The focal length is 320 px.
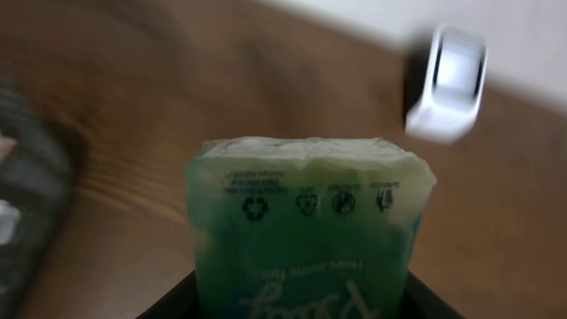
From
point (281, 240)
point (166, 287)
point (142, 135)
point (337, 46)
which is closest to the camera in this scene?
point (281, 240)

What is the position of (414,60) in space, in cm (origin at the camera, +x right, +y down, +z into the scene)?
(20.4, -15.4, 48.5)

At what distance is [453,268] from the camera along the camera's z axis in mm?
403

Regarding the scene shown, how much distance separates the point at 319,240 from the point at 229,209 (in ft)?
0.06

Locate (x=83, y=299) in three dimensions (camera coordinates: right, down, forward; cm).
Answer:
(-19.5, 13.6, 31.5)

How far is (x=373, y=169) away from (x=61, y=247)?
1.198 ft

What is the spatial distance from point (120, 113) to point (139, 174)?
0.254 ft

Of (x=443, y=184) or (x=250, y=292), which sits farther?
(x=443, y=184)

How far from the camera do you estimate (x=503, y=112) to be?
1.666ft

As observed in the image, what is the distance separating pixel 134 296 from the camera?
324 millimetres

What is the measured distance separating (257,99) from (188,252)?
8.11 inches

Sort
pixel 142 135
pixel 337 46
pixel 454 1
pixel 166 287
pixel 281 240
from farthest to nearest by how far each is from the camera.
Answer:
pixel 337 46, pixel 454 1, pixel 142 135, pixel 166 287, pixel 281 240

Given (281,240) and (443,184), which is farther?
(443,184)

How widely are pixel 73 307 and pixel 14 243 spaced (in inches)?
3.23

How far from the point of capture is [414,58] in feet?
1.61

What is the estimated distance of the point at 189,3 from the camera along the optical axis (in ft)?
1.46

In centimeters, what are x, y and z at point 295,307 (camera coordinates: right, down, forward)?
(0.2, 3.1, 6.5)

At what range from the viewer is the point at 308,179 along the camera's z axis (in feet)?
0.20

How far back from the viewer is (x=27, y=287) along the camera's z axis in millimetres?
309

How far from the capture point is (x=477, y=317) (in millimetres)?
389

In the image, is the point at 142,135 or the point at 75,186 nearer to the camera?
the point at 75,186

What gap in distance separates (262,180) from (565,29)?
55.3 cm

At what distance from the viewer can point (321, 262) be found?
0.06 metres
